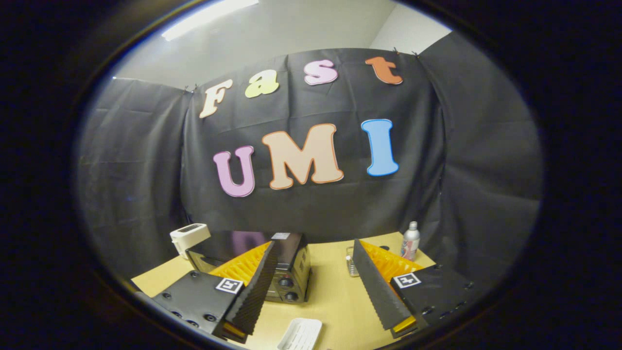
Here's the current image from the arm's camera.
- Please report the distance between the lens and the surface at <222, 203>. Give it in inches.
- 32.2 inches
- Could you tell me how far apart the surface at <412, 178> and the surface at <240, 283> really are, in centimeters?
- 80.0 centimeters
